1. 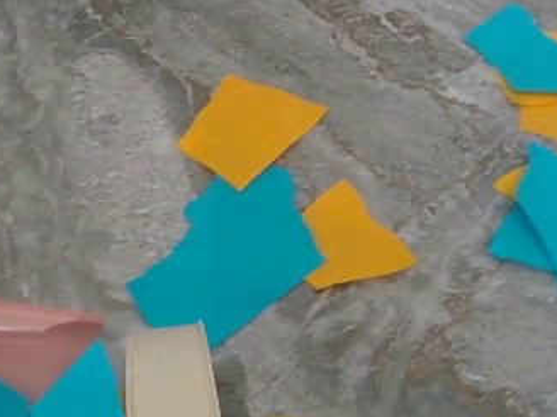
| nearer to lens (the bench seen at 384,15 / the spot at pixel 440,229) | the spot at pixel 440,229 |
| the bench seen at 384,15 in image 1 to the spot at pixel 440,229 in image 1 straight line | 0.122 m |
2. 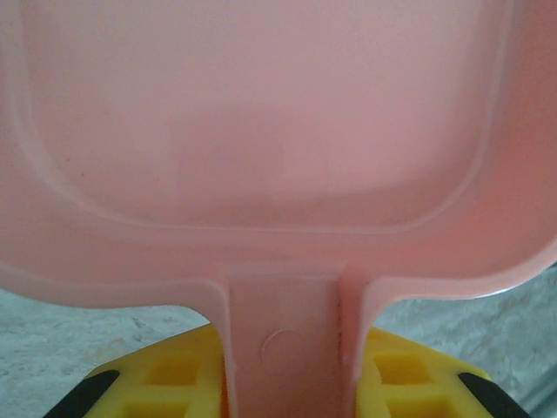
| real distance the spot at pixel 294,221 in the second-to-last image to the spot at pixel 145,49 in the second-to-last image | 0.116 m |
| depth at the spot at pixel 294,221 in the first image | 0.287 m |
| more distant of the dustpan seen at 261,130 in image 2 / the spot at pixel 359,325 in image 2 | the dustpan seen at 261,130 in image 2 |
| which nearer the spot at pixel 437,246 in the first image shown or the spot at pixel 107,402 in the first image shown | the spot at pixel 107,402 in the first image shown |
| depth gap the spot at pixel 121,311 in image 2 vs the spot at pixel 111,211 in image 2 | 0.165 m |
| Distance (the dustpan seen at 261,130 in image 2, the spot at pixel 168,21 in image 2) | 0.033 m |
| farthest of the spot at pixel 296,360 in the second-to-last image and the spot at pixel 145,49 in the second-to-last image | the spot at pixel 145,49 in the second-to-last image |
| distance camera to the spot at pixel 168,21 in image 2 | 0.079 m |
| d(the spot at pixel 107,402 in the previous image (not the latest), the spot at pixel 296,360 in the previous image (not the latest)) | 0.074 m |
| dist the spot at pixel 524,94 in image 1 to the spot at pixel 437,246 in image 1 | 0.097 m |
